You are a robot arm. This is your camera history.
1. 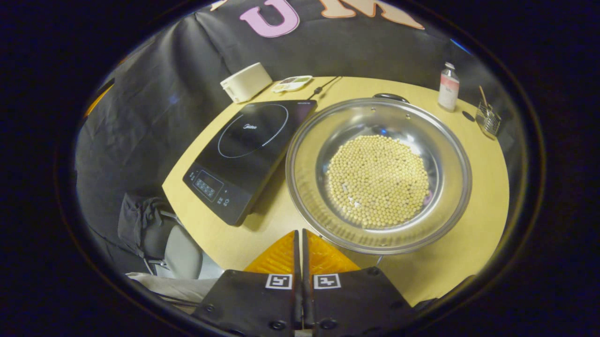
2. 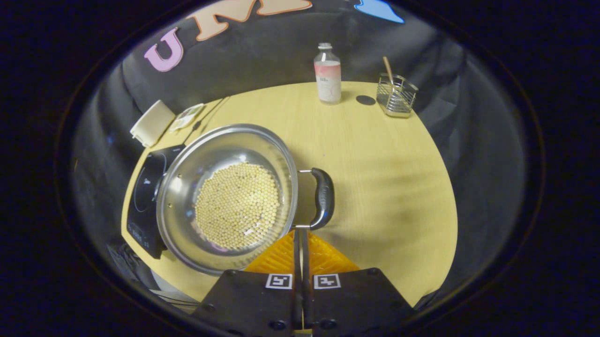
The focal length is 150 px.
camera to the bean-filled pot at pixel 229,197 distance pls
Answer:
~0.269 m
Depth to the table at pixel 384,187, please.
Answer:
~0.230 m
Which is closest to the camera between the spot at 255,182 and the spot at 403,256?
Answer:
the spot at 403,256
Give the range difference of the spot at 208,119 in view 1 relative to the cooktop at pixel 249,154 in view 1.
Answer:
~0.466 m
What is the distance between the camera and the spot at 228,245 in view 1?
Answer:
~0.229 m
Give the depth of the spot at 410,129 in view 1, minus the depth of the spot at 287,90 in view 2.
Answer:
-0.203 m
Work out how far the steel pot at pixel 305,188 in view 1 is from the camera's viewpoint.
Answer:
~0.217 m
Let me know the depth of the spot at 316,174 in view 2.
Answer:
~0.176 m
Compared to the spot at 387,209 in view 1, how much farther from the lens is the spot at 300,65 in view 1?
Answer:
~0.271 m
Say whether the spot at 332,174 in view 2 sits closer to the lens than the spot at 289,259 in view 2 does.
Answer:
no
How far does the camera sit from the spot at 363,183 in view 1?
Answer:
~0.240 m
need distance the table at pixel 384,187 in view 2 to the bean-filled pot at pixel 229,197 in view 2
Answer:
~0.288 m
